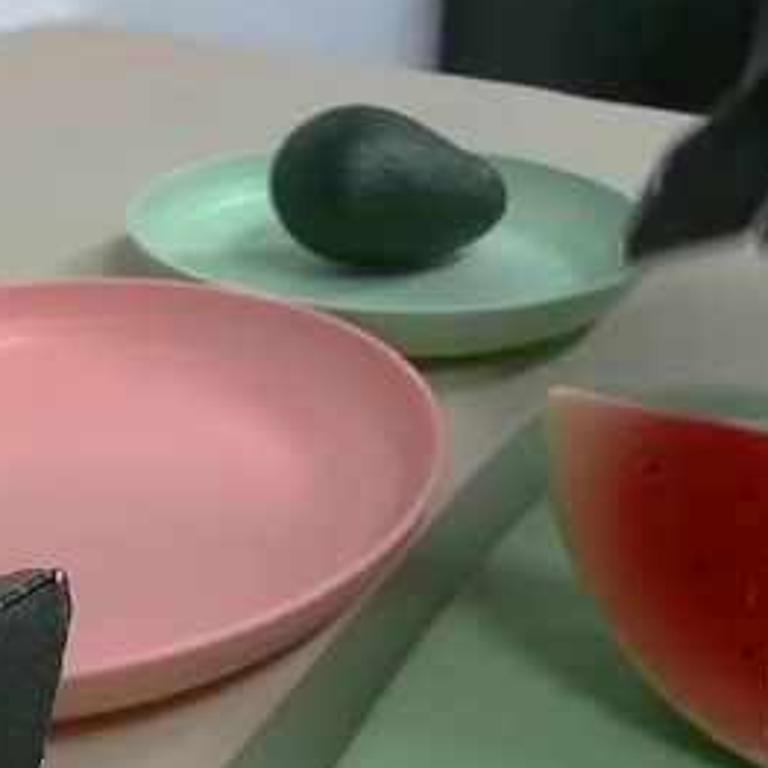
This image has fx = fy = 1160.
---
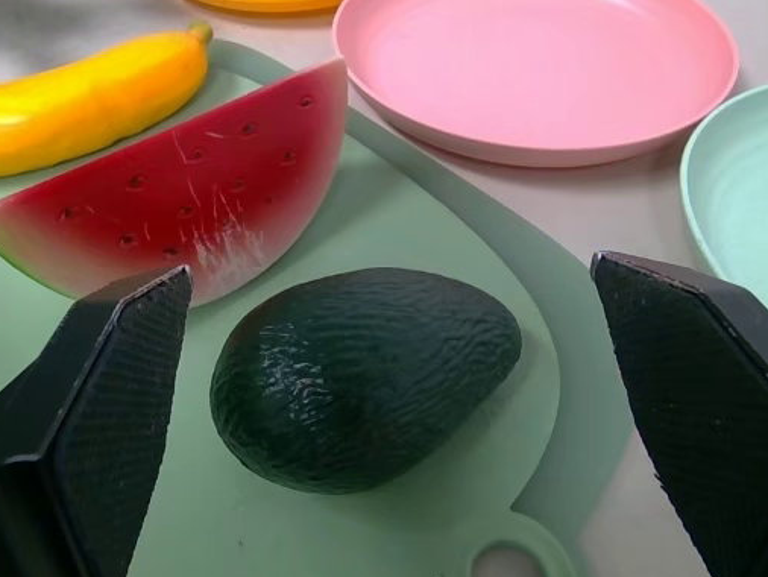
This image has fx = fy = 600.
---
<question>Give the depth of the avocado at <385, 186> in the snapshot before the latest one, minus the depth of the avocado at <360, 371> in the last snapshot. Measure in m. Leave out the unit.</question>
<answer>0.234</answer>
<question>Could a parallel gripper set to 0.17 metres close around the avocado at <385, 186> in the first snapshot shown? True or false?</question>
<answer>true</answer>
